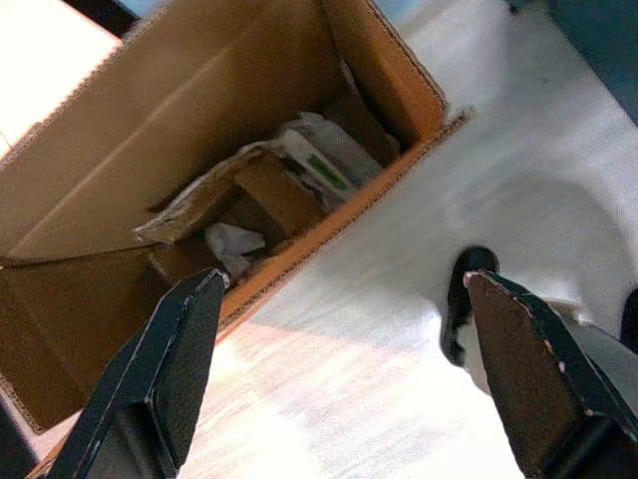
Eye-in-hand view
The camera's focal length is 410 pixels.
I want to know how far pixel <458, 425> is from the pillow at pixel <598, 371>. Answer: The camera can't see the pillow from here.
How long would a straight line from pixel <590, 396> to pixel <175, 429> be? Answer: A straight line from pixel <590, 396> to pixel <175, 429> would be 2.8 inches long.
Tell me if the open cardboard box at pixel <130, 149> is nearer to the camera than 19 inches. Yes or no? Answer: Yes
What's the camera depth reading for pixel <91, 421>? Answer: The depth of pixel <91, 421> is 2.4 inches.
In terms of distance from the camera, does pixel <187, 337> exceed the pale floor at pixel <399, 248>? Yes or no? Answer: No
